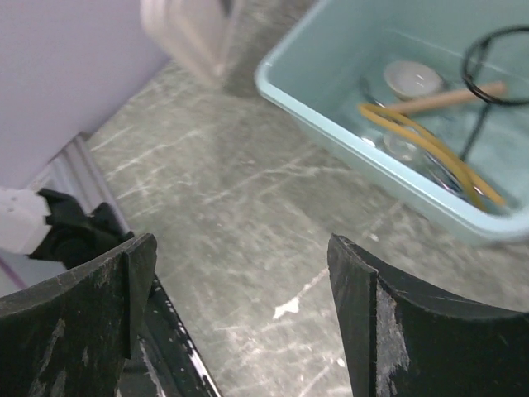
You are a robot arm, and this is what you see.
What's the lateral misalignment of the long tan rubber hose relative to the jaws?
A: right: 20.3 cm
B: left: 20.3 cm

A

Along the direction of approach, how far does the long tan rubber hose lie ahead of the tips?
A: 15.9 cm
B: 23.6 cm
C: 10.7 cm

A

